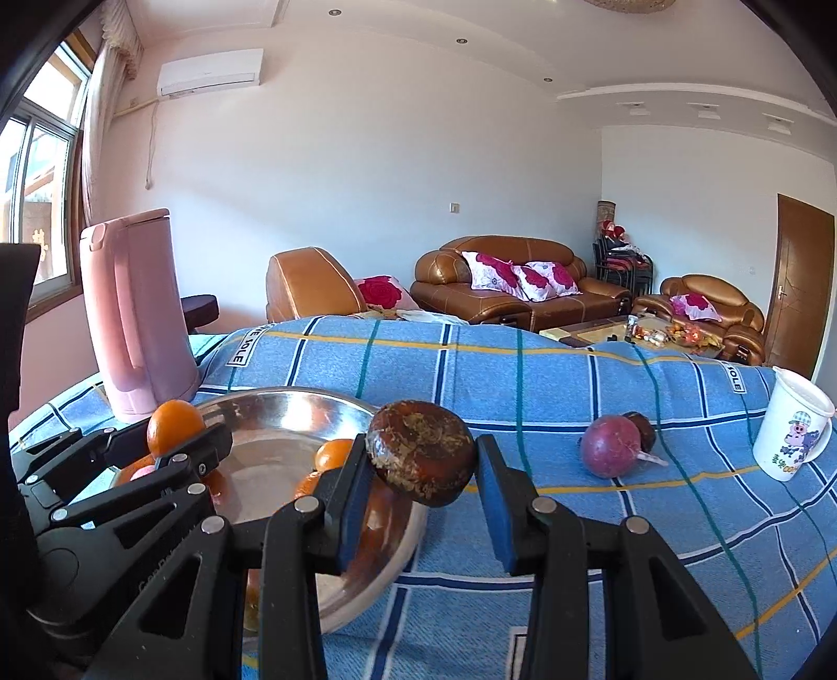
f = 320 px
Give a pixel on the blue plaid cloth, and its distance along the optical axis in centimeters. column 471, row 377, 31.2 centimetres
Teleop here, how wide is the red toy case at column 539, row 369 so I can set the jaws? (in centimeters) no red toy case visible
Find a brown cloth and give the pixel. not in this picture
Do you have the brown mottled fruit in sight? yes
